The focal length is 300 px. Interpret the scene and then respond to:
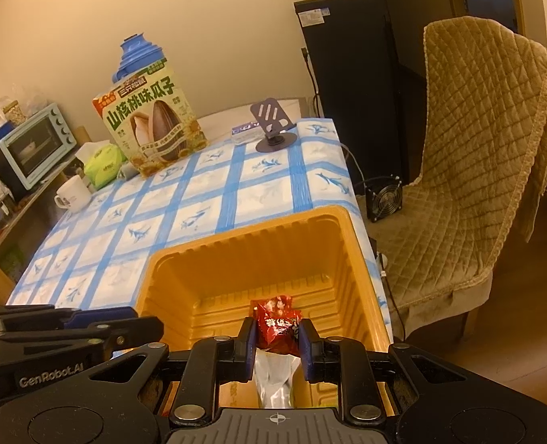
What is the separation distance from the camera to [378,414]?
0.168ft

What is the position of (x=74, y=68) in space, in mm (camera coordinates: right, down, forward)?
(-1006, -817, 1141)

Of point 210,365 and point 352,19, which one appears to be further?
point 352,19

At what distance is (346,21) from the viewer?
31.02 inches

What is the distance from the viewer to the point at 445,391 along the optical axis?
0.05m

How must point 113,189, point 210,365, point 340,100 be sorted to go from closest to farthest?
point 210,365
point 113,189
point 340,100

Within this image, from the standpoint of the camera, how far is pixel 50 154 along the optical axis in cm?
120.9

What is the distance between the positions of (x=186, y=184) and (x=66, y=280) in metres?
0.31

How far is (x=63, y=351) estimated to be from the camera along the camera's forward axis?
98mm

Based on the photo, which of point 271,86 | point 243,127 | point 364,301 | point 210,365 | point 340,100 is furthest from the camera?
point 271,86

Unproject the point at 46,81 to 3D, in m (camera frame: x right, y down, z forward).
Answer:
(-1.215, -0.806, 1.147)

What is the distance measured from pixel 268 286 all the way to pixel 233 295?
0.137 ft

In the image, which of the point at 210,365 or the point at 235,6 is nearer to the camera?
the point at 210,365

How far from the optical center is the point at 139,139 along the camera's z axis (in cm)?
64.8

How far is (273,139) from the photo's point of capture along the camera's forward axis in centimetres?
62.8

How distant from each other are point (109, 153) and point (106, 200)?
190mm

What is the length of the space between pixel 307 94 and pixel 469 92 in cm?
82.4

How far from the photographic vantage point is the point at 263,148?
1.998 feet

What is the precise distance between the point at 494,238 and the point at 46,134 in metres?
1.87

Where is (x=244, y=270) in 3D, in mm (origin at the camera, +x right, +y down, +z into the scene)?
(-31, 51, 316)

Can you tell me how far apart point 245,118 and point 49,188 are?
113.2 centimetres

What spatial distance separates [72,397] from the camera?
49mm

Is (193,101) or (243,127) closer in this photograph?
(243,127)
